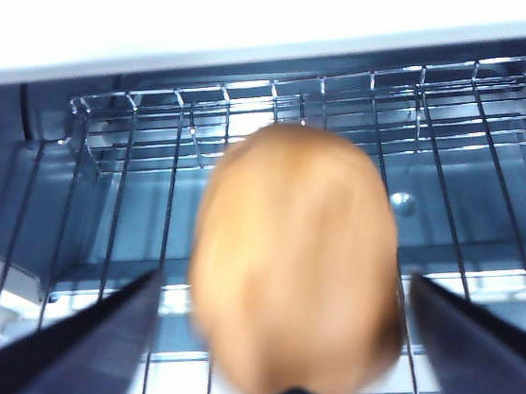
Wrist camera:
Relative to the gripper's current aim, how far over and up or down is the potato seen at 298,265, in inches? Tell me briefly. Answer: Approximately 0.1 inches to the right and 1.2 inches up.
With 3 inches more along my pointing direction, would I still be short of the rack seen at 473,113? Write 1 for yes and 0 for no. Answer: 1
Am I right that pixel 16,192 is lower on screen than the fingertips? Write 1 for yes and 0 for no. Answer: 0.
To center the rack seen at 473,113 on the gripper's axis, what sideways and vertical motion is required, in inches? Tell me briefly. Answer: You'd move 4.2 inches to the right and 1.1 inches up.
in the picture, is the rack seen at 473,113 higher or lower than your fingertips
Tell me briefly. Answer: In the picture, the rack seen at 473,113 appears higher than the fingertips.
